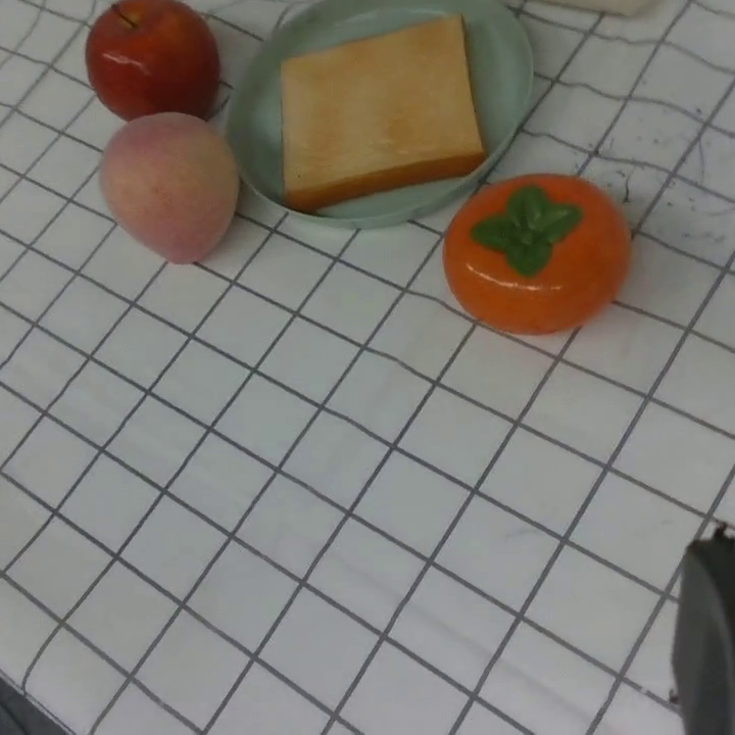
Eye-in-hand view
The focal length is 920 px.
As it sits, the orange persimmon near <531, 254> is 0.059 m tall.
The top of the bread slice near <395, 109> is 0.037 m above the work surface.
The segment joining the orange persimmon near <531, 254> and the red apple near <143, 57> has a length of 0.280 m.
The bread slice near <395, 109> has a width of 0.113 m.
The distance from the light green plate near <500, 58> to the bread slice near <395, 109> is 0.084 m.
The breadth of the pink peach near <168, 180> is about 0.080 m.
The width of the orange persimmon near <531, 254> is 0.087 m.
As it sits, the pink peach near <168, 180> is 0.077 m tall.
